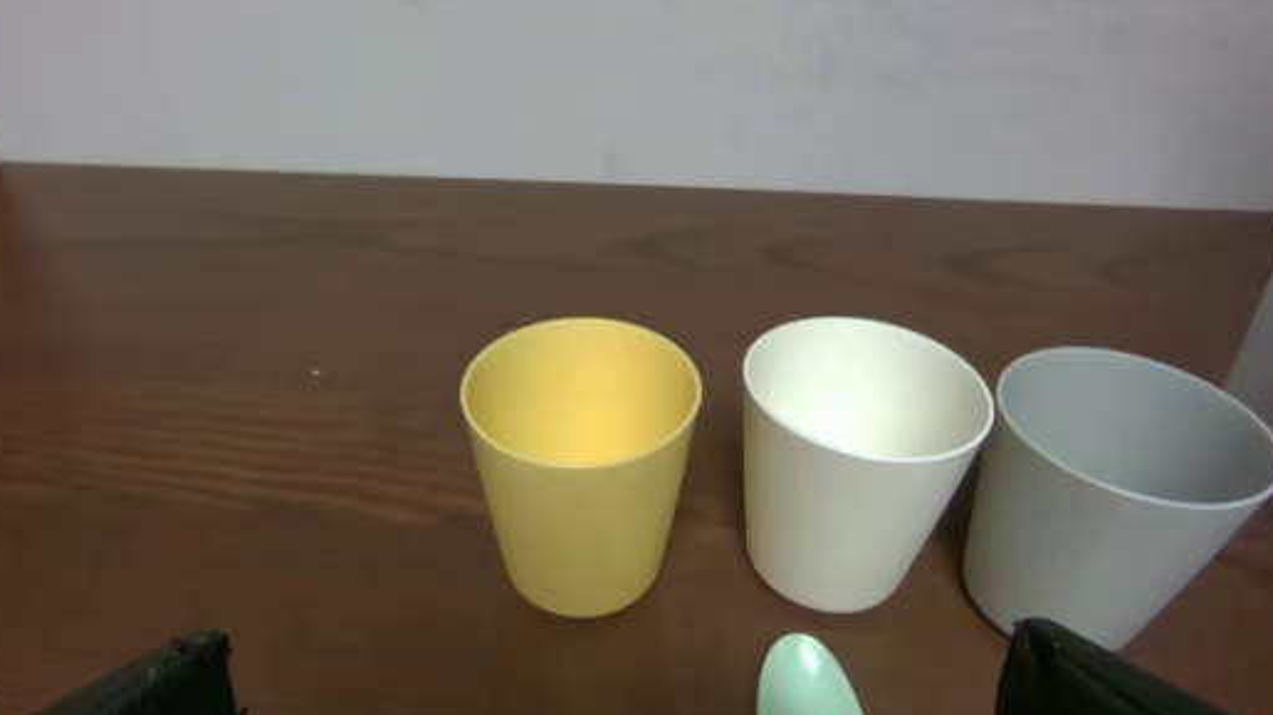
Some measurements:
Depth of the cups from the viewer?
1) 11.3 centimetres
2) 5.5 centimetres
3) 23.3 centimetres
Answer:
3
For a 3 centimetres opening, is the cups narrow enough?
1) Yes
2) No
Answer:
2
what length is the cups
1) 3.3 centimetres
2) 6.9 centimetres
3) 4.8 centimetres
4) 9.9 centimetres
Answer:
4
